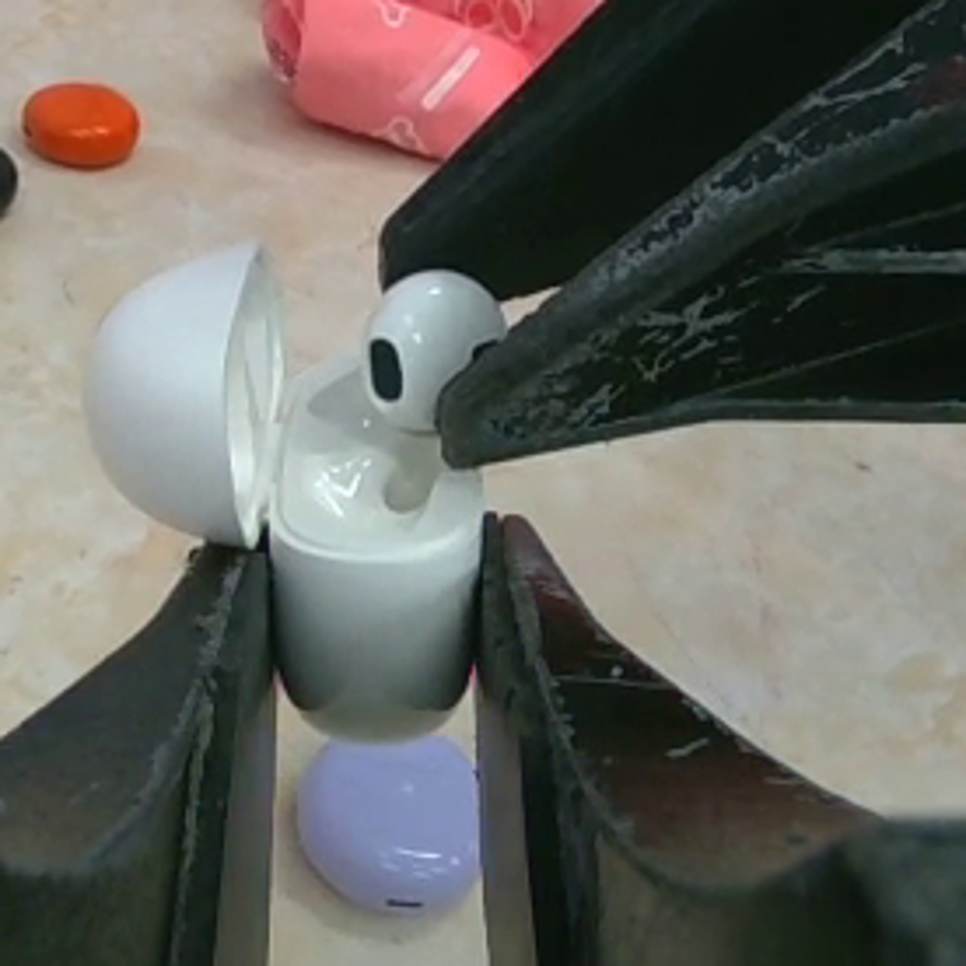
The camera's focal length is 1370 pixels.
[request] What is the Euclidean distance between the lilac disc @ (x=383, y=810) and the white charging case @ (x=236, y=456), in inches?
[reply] approx. 9 in
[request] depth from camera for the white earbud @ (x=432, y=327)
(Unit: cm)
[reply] approx. 13 cm
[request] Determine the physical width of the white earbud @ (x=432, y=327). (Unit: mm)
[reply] approx. 10 mm
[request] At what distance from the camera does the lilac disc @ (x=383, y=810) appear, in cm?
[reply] approx. 33 cm
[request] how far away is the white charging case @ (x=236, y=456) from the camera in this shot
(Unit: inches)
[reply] approx. 5 in
